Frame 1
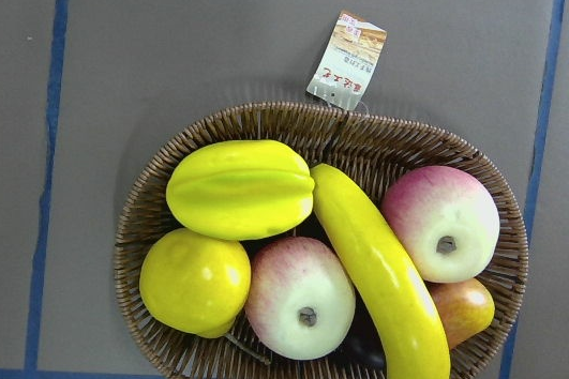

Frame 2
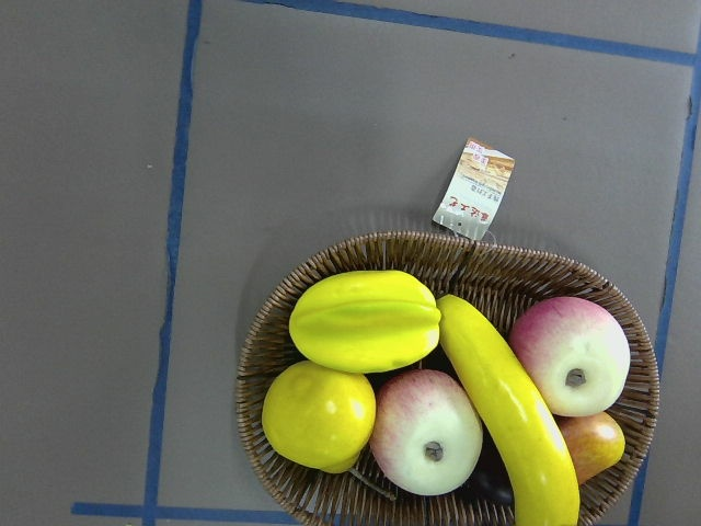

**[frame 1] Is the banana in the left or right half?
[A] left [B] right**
B

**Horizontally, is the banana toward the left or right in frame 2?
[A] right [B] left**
A

